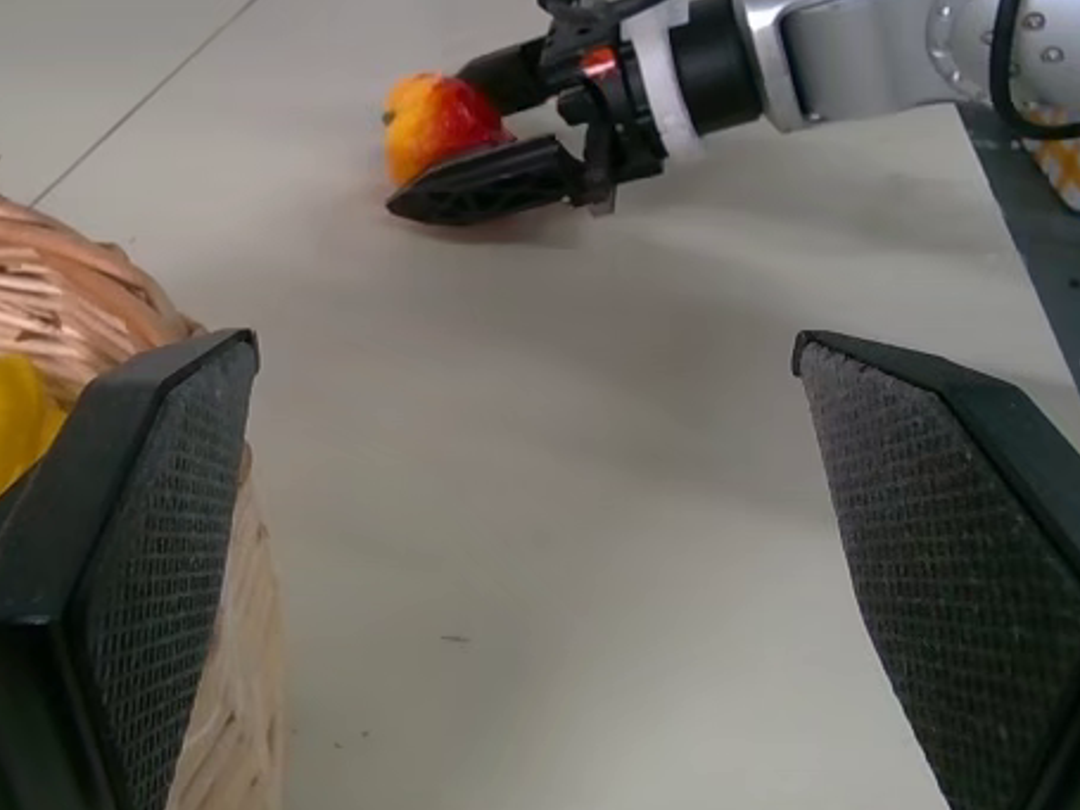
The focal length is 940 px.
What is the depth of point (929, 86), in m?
0.286
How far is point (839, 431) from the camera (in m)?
0.095
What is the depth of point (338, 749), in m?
0.201
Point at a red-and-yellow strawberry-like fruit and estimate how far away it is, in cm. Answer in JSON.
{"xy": [437, 119], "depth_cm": 34.5}
